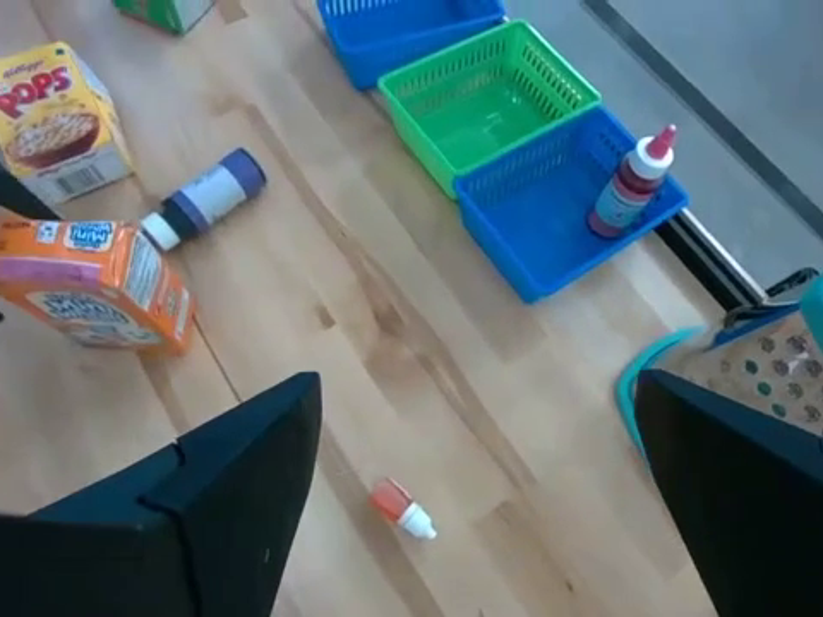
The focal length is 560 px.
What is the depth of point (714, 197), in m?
1.559
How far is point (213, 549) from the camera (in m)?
0.066
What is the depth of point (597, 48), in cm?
174.8
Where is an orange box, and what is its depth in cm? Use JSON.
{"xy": [83, 271], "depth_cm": 28.4}
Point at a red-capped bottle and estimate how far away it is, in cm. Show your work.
Pixel: (635, 185)
Edges: (618, 168), (655, 193)
Span in the image = √((655 − 618)² + (193 − 168)²) = 45 px
Physical span ≈ 3.3 cm
Depth = focal length × physical span ÷ span in the image = 560 × 3.3 ÷ 45 = 41.1 cm
